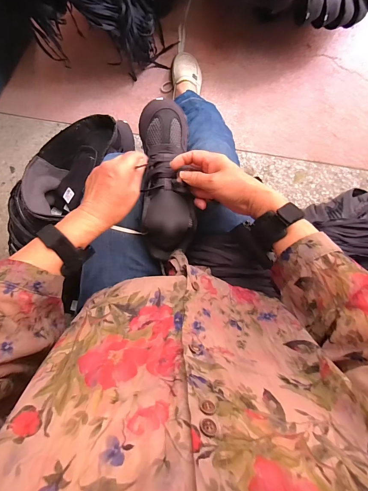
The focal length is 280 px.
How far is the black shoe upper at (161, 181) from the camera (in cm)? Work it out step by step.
Edge pixels: (165, 98), (166, 261)
Actual size ≈ 25.4 cm
Apparent size = √((166 - 165)² + (261 - 98)²) = 163 px
Distance from the camera = focal length · actual size / apparent size = 280 · 25.4 / 163 = 43.6 cm
